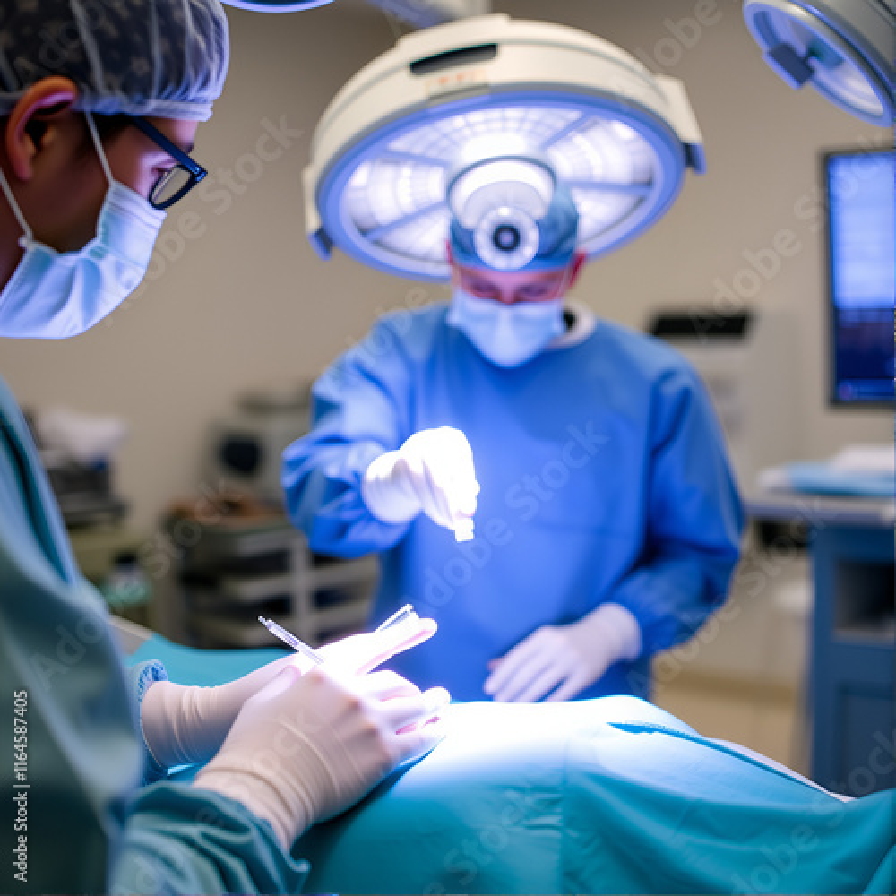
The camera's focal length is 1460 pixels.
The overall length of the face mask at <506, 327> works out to 15 cm.
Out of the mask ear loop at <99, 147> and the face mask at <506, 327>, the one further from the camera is the face mask.
